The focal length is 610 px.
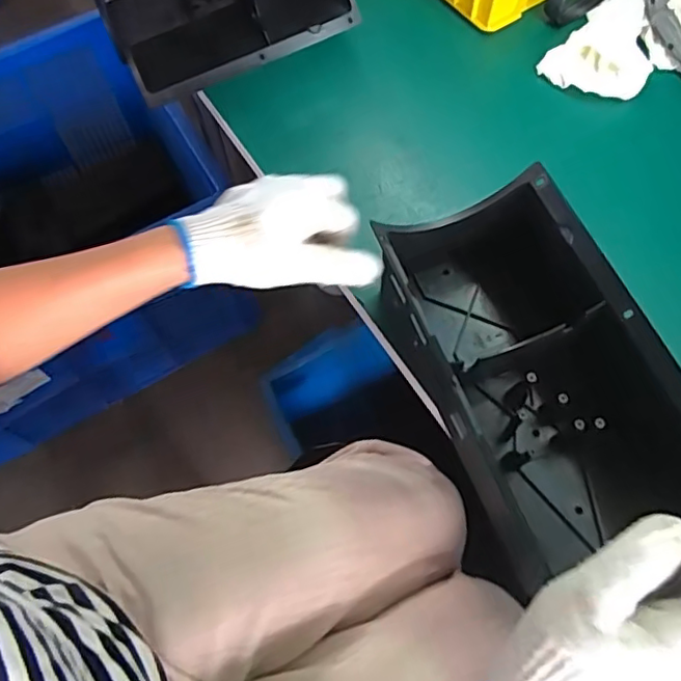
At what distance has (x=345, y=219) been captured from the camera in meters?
0.453

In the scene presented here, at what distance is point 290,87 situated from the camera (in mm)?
722

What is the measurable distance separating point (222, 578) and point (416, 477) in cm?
17.8

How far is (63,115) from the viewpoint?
128.2 cm

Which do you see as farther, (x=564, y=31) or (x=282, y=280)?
(x=564, y=31)

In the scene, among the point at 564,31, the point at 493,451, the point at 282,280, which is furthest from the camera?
the point at 564,31

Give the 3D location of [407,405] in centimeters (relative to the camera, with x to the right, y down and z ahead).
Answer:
(13.0, 11.8, 127.2)

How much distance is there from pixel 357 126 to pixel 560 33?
289mm

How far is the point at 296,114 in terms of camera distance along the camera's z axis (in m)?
0.709

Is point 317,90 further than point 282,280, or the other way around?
point 317,90

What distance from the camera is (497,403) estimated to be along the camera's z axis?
21.99 inches

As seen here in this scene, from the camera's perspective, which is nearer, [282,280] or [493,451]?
[282,280]

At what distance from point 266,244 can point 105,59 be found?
103.7 centimetres

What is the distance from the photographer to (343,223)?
0.453 meters

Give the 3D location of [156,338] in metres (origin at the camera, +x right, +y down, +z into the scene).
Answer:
(-0.361, -0.012, 1.180)

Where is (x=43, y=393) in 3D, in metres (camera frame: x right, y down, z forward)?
(-0.569, 0.093, 1.160)

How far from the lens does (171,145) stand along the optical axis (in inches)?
57.08

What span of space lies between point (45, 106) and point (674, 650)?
1.393 meters

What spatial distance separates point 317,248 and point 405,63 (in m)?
0.422

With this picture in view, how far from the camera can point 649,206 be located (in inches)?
25.69

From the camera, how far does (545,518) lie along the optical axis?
525 mm

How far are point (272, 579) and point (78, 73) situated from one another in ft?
3.754

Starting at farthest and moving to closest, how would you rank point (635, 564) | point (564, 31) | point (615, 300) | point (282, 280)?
1. point (564, 31)
2. point (615, 300)
3. point (282, 280)
4. point (635, 564)
